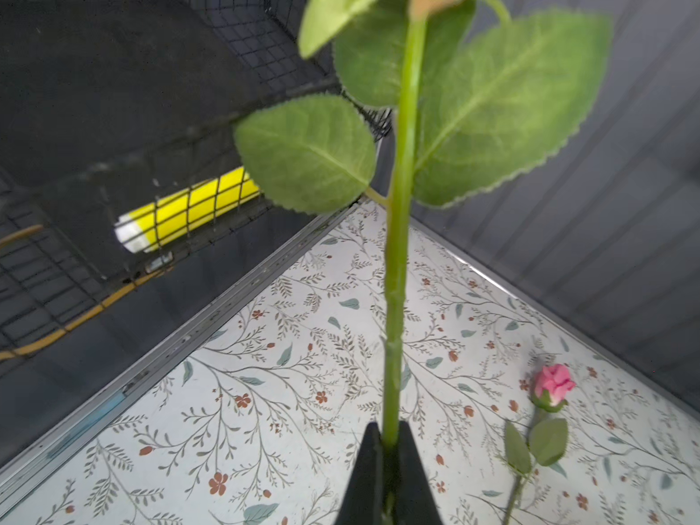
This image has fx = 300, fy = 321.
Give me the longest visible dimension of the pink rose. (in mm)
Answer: 65 millimetres.
